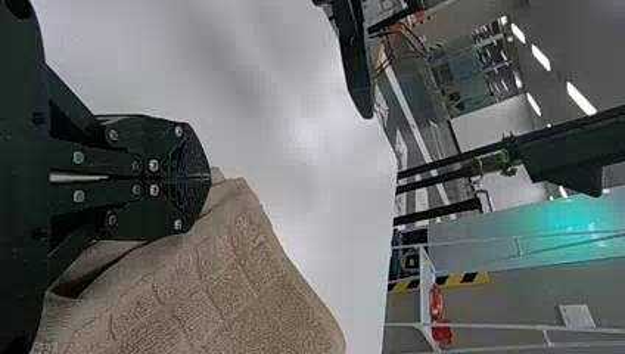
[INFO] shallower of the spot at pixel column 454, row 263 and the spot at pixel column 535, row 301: The spot at pixel column 535, row 301
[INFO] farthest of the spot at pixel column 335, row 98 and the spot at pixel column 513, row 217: The spot at pixel column 513, row 217
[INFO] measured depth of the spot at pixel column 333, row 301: 0.39 m
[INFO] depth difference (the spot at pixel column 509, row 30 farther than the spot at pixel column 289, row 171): 6.46 m
